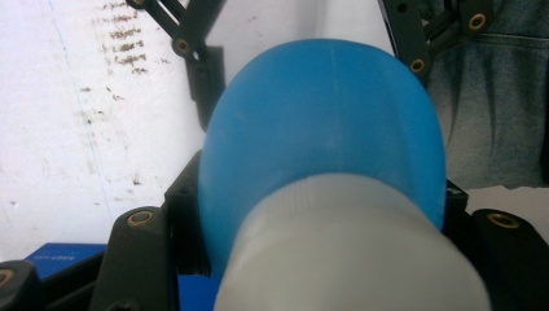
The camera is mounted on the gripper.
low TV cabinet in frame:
N
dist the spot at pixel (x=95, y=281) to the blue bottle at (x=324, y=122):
79mm
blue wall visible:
N
